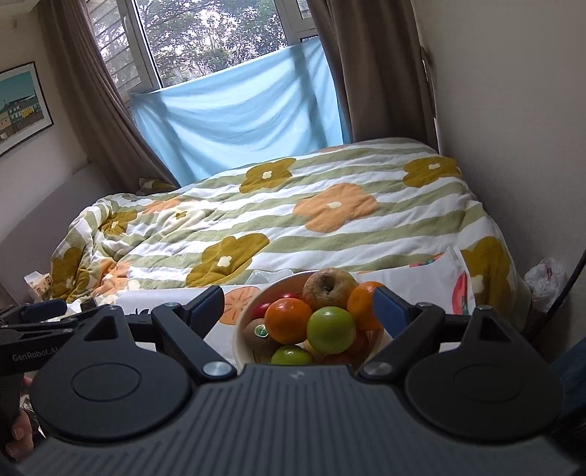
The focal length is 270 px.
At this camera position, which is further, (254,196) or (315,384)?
(254,196)

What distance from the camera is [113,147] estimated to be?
154.2 cm

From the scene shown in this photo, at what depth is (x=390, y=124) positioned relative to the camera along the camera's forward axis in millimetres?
1360

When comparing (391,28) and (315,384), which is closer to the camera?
(315,384)

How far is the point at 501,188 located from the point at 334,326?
3.018ft

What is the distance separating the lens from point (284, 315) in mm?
305

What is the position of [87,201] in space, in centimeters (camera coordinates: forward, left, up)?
(135.9, 132.2, 15.0)

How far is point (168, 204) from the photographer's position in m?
1.284

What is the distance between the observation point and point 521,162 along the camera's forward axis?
2.049 ft

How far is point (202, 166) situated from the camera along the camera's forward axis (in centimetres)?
172.9

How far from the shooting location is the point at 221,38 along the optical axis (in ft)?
4.245

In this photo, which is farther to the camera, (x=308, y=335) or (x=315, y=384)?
(x=308, y=335)

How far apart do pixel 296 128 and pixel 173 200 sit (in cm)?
82.7

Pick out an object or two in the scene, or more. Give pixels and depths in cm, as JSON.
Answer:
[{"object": "bowl", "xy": [242, 340], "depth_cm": 34.6}, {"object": "green fruit", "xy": [332, 330], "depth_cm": 26.9}, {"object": "orange", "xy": [287, 321], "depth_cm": 30.0}, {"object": "brownish apple", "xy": [329, 285], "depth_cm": 34.1}]

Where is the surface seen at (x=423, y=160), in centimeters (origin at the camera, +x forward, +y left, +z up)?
(101.4, -52.2, 26.6)

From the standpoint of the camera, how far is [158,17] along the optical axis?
1.175 metres

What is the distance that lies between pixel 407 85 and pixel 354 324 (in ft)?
4.465

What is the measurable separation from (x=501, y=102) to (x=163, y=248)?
1.390 m
